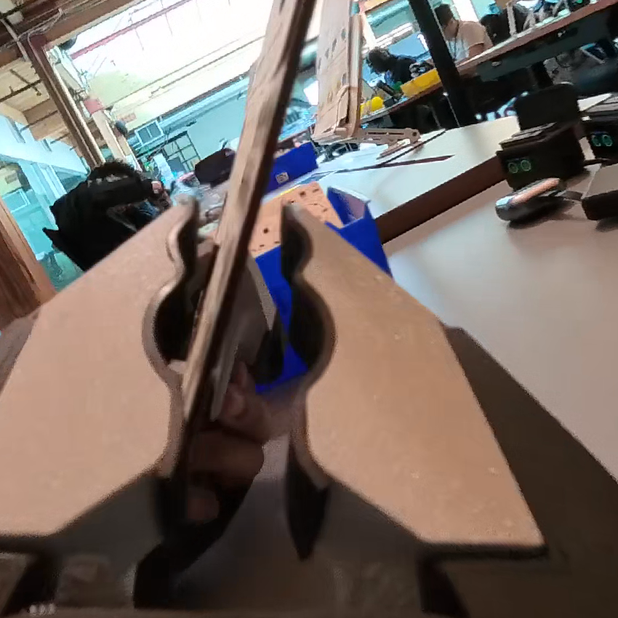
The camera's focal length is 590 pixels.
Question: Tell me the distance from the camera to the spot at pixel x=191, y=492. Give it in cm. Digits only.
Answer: 27.0

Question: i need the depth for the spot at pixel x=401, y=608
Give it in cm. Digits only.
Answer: 6.1

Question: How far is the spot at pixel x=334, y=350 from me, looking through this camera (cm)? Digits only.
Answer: 9.1

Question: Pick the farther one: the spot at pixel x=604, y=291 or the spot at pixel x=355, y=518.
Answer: spot at pixel x=604, y=291

